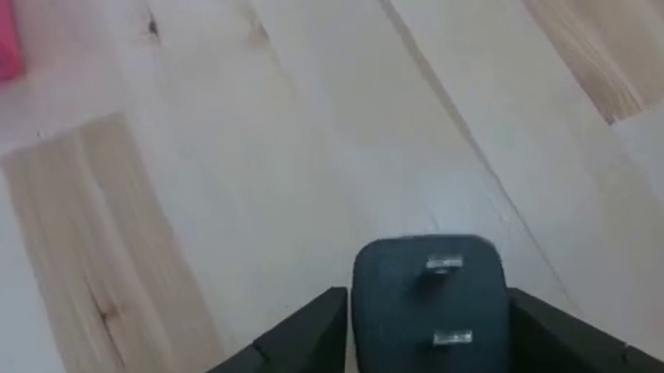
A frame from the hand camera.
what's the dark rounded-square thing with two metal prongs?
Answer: It looks like a power plug or charger.
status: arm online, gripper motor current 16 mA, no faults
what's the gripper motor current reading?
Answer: The gripper motor current is 16 mA.
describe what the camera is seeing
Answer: A dark, boxy plug-like item with two metal prongs sits between black gripper fingers above a light wood plank surface, with a bit of something pink at the top left.
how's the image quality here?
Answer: Soft and a bit blurry.
